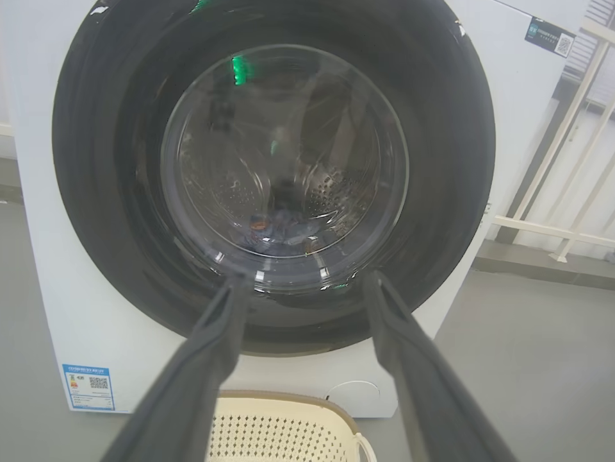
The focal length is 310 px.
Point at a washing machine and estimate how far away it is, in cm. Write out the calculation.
Pixel: (274, 140)
Opposite edges: (26, 208), (495, 208)
Size in pixels = 495 - 26 = 469 px
Physical size ≈ 58.2 cm
Depth = focal length × physical size / size in pixels = 310 × 58.2 / 469 = 38.5 cm
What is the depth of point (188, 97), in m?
0.327
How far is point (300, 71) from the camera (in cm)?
33.2
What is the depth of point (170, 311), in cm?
39.0
